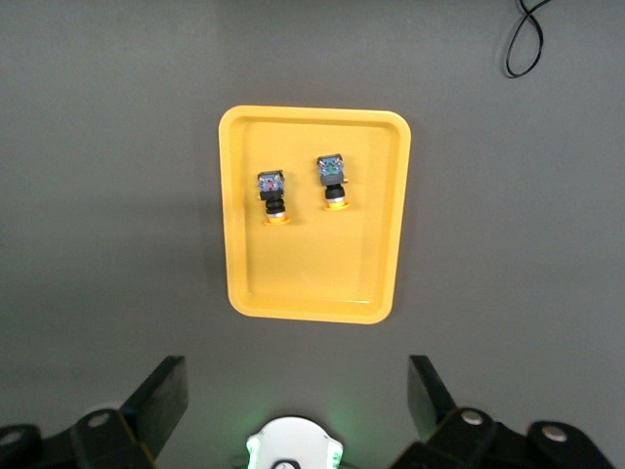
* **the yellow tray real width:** 10.5 inches
